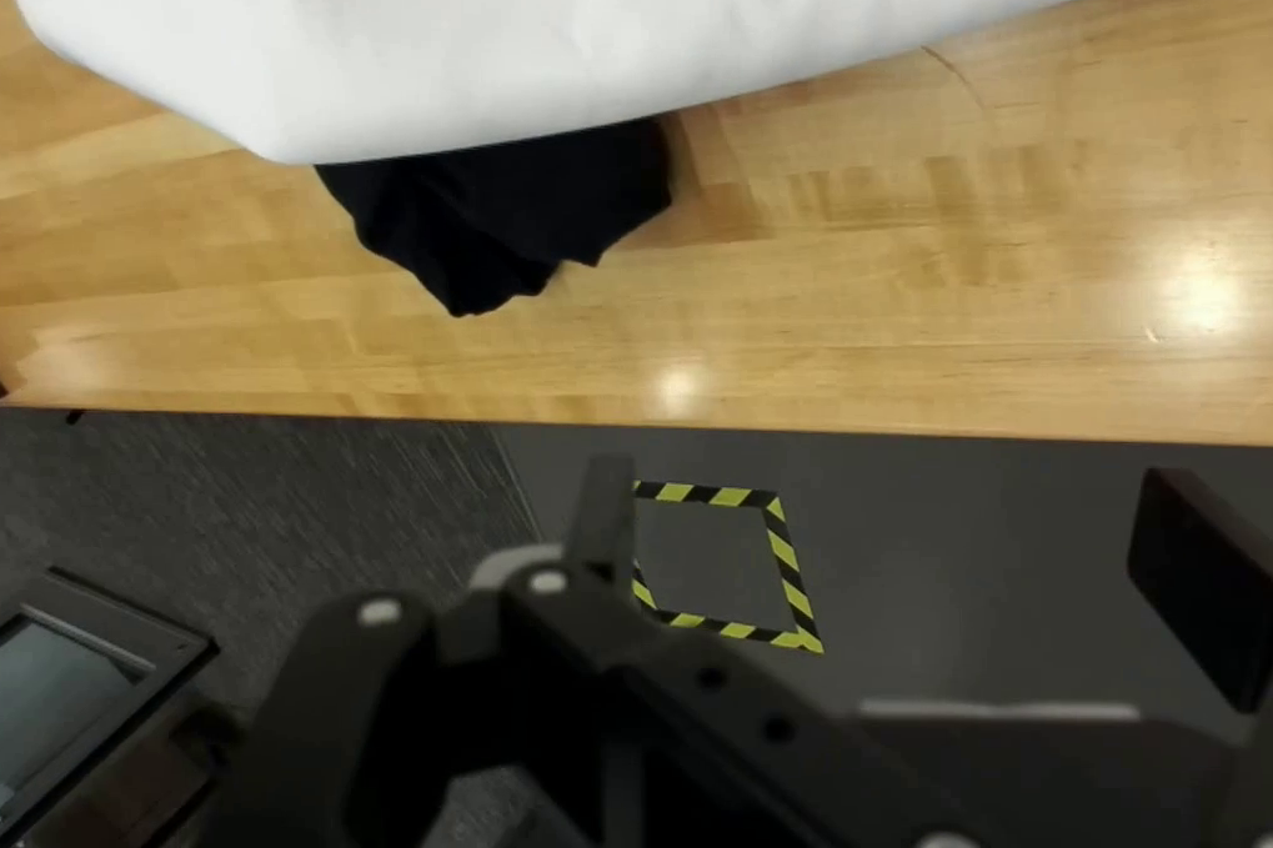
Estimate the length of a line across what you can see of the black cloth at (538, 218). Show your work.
Physical span ≈ 13.6 cm
Edge pixels: (362, 244), (669, 200)
Span in pixels = √((669 - 362)² + (244 - 200)²) = 310 px
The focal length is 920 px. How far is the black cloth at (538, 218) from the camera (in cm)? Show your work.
Depth = focal length × physical span / span in pixels = 920 × 13.6 / 310 = 40.4 cm
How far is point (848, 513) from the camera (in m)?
1.698
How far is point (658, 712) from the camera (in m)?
0.085
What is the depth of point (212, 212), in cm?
52.5
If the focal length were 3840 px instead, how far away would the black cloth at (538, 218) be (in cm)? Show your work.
Depth = focal length × physical span / span in pixels = 3840 × 13.6 / 310 = 168.5 cm
